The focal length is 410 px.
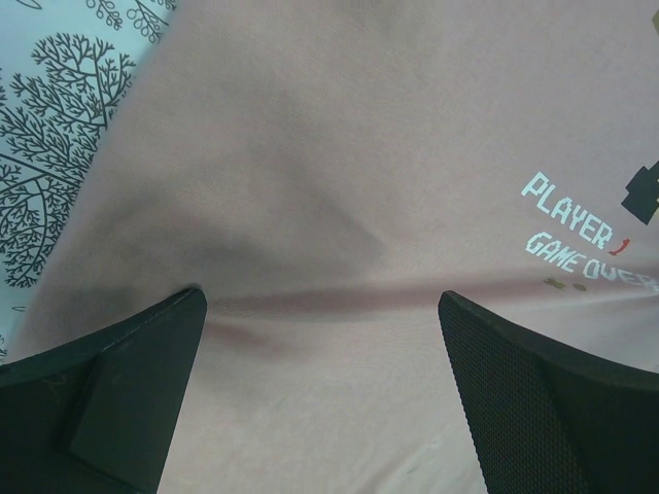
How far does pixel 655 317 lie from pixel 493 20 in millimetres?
293

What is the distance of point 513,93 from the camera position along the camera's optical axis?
159 millimetres

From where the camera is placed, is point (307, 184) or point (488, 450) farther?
point (307, 184)

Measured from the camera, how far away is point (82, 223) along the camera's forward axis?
123 mm

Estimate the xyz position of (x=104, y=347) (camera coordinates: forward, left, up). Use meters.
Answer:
(0.091, 0.049, -0.022)

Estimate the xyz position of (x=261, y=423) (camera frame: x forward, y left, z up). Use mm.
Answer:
(201, 30, -86)

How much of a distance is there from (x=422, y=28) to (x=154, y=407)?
0.14m

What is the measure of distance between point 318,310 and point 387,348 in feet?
0.18

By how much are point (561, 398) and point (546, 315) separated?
0.658 feet

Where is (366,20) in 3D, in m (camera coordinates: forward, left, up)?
(0.126, -0.014, 0.072)

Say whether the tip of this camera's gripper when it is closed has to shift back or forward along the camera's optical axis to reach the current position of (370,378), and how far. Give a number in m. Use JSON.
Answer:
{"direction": "forward", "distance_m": 0.067}

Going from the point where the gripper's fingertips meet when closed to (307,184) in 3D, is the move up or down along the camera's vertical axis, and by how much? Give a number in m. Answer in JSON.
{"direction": "up", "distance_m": 0.042}

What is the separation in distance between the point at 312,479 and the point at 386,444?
51 millimetres

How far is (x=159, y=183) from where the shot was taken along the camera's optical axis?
125 mm

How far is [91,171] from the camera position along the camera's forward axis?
4.63 inches

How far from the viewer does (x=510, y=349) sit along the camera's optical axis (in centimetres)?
9.4

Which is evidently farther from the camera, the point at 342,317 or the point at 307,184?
the point at 342,317

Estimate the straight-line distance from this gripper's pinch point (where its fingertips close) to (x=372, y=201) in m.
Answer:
0.04

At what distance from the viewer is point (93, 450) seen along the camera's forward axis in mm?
81

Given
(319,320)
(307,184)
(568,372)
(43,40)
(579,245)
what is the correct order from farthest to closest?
(579,245) → (319,320) → (307,184) → (43,40) → (568,372)

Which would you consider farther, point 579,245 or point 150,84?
point 579,245

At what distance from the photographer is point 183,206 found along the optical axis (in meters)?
0.13

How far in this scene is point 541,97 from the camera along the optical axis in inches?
6.52

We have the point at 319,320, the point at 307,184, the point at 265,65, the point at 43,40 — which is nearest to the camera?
the point at 43,40

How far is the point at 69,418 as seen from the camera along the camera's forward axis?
7.3 cm

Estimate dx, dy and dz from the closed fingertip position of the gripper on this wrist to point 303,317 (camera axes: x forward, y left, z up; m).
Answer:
(0.025, 0.006, -0.011)
